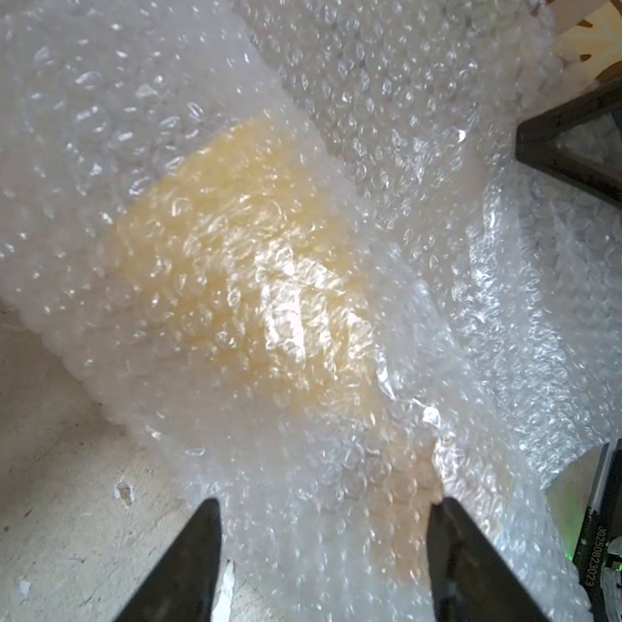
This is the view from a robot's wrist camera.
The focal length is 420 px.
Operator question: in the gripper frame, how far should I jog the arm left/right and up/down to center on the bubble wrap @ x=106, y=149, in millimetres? 58 left; 69 up
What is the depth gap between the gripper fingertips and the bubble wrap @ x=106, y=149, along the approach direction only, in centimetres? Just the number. 5.0
